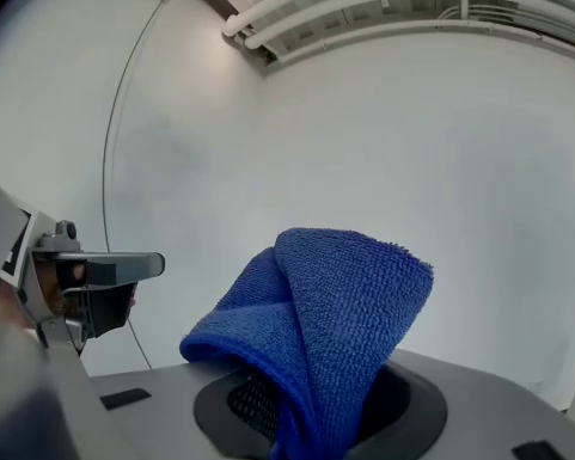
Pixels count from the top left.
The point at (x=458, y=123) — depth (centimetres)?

56.2 cm

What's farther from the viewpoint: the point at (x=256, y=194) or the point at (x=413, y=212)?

the point at (x=256, y=194)

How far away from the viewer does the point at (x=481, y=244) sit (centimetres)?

48.0 cm

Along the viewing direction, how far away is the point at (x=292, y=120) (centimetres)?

103.6 cm

